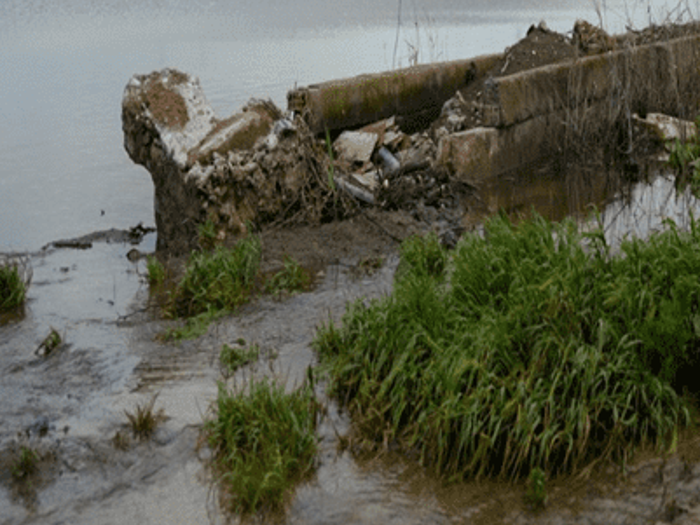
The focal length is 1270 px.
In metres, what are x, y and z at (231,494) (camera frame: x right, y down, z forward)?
(-0.43, 0.85, 4.75)

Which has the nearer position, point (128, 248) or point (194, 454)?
point (194, 454)

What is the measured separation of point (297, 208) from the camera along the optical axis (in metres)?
9.50

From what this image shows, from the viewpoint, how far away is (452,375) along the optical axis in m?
5.05

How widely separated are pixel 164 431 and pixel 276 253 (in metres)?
3.18

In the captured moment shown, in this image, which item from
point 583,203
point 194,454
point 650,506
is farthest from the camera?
point 583,203

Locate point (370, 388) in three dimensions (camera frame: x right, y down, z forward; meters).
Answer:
(0.09, 0.53, 5.40)

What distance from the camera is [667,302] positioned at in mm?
5222

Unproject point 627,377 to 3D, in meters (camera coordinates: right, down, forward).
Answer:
(1.12, 0.47, 5.06)

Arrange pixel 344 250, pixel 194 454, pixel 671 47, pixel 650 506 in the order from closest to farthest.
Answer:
pixel 650 506 → pixel 194 454 → pixel 344 250 → pixel 671 47

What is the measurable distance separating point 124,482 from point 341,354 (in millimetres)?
1207

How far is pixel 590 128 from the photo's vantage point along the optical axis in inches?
479

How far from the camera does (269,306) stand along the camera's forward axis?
732cm

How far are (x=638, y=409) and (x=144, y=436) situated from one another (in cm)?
202

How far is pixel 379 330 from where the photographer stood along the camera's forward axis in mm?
5729

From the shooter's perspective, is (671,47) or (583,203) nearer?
(583,203)

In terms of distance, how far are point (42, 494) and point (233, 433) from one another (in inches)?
28.9

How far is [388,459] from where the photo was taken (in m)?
5.01

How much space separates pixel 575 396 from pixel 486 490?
0.62 metres

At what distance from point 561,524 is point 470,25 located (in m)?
30.2

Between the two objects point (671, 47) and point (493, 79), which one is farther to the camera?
point (671, 47)

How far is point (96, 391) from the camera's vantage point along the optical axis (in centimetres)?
604

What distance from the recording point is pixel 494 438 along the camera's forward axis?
4738 millimetres
